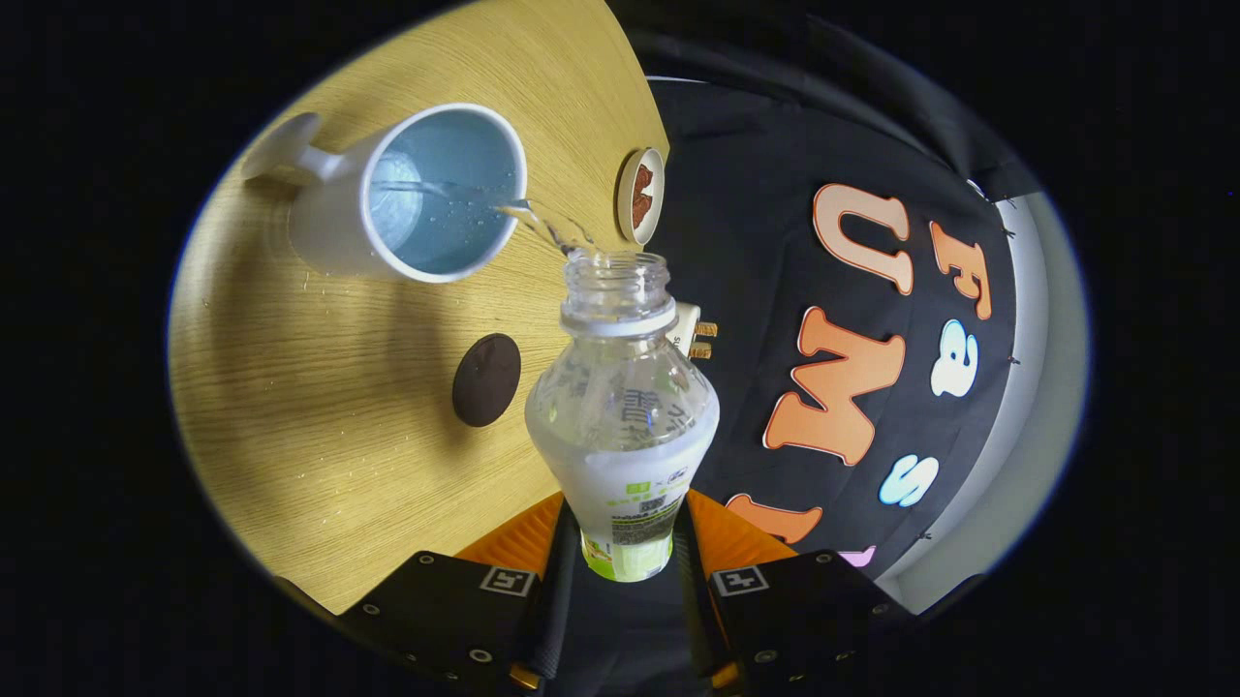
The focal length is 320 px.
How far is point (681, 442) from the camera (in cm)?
8.0
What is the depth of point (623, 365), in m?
0.083
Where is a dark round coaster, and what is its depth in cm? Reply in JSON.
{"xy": [488, 371], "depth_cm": 31.1}
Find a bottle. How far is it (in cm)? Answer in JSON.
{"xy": [622, 405], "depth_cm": 8.0}
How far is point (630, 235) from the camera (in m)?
0.497
